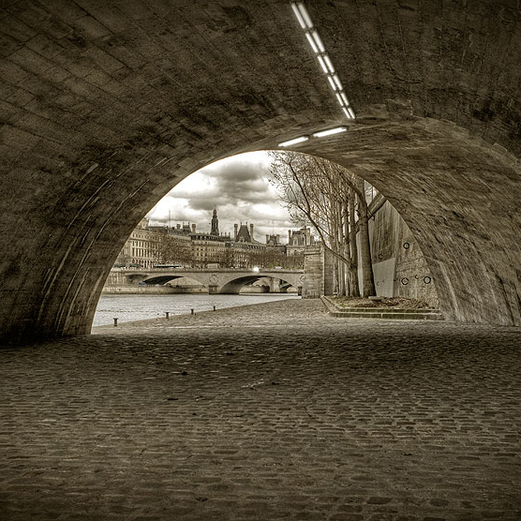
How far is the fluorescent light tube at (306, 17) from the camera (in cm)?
634.4
